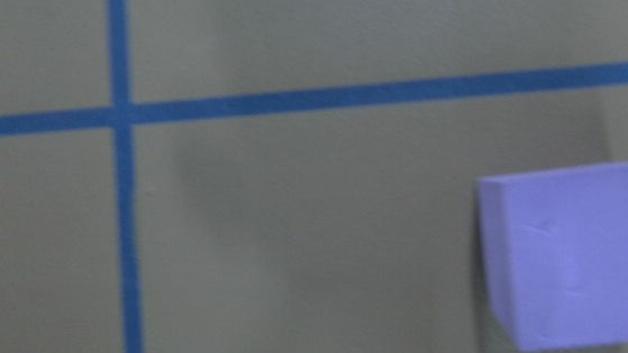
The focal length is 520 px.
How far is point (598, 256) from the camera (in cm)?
17.4
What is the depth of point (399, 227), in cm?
23.9
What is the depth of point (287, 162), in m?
0.242
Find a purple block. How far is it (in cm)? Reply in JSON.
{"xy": [590, 249], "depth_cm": 17.5}
